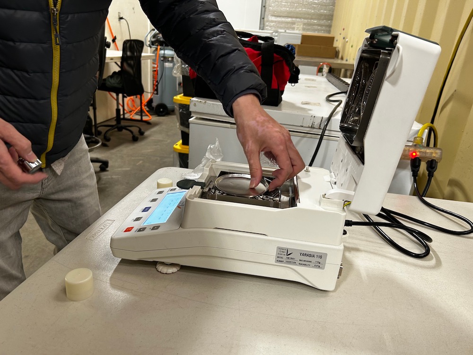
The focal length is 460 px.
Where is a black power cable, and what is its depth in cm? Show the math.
Position in the image: (327, 123)
Edges: (310, 166), (339, 91)
Size in pixels = sqrt((339 - 310)**2 + (166 - 91)**2) = 80 px
Actual size ~ 22.7 cm
Distance = focal length * actual size / size in pixels = 460 * 22.7 / 80 = 130.5 cm
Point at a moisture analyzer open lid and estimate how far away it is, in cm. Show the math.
Position in the image: (380, 114)
Edges: (351, 209), (405, 33)
Size in pixels = sqrt((405 - 351)**2 + (209 - 33)**2) = 184 px
Actual size ~ 31.7 cm
Distance = focal length * actual size / size in pixels = 460 * 31.7 / 184 = 79.2 cm
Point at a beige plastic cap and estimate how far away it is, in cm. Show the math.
Position in the image: (79, 284)
Edges: (74, 300), (83, 267)
Size in pixels = sqrt((83 - 74)**2 + (300 - 267)**2) = 34 px
Actual size ~ 5.8 cm
Distance = focal length * actual size / size in pixels = 460 * 5.8 / 34 = 78.5 cm
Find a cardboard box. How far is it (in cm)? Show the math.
Position in the image: (315, 50)
Edges: (295, 49), (336, 52)
Size in pixels = sqrt((336 - 295)**2 + (52 - 49)**2) = 41 px
Actual size ~ 29.5 cm
Distance = focal length * actual size / size in pixels = 460 * 29.5 / 41 = 331.0 cm
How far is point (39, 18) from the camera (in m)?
0.818
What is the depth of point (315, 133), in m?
1.336
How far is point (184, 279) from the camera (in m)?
0.842
